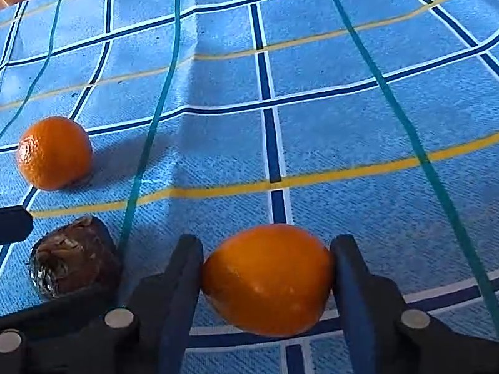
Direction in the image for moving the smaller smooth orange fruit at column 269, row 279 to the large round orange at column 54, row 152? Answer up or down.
Up

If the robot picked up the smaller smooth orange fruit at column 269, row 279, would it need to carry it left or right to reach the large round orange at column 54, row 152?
Left

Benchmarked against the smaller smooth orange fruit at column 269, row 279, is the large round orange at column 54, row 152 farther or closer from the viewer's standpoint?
Farther

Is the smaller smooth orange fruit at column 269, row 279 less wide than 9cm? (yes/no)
Yes

